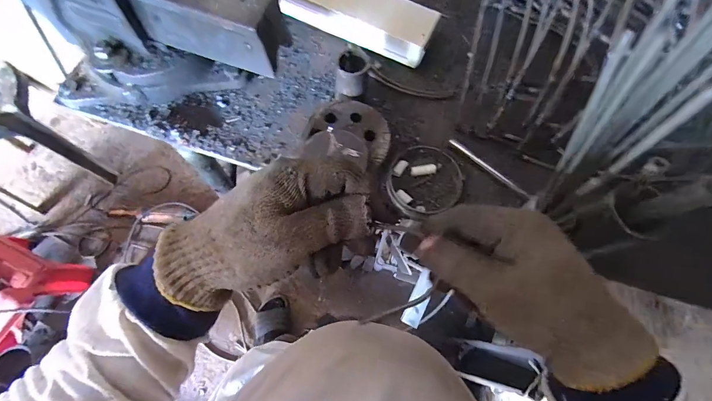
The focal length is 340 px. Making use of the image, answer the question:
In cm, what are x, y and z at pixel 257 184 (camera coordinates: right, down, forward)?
(-6.1, -1.0, 21.2)

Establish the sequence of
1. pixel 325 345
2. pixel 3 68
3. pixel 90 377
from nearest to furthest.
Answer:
pixel 90 377, pixel 325 345, pixel 3 68

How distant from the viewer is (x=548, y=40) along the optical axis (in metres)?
0.377

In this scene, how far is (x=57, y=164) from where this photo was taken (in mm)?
1344

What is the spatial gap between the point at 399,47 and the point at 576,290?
1.290 ft

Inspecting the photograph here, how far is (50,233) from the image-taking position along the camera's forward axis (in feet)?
4.232

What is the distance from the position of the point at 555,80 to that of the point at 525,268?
278mm

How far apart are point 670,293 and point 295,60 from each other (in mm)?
638

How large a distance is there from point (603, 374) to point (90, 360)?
0.306 m

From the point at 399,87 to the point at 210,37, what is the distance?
25.0 cm

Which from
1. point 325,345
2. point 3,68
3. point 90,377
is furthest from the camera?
point 3,68

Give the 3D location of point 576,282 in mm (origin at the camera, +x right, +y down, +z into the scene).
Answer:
(128, 48, 197)

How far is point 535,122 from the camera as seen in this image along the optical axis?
400 millimetres

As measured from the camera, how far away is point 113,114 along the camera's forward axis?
45.3 cm

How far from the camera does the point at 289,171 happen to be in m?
0.217

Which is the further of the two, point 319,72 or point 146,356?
point 319,72

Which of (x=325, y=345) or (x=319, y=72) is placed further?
(x=319, y=72)

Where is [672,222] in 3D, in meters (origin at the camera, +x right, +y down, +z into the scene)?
(0.251, 0.017, 0.268)

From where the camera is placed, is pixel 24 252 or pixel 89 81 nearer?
pixel 89 81

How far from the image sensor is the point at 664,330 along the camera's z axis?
1.804 feet

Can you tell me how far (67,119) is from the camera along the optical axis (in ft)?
4.652

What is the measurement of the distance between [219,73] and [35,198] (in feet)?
4.414

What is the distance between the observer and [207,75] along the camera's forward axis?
1.511ft
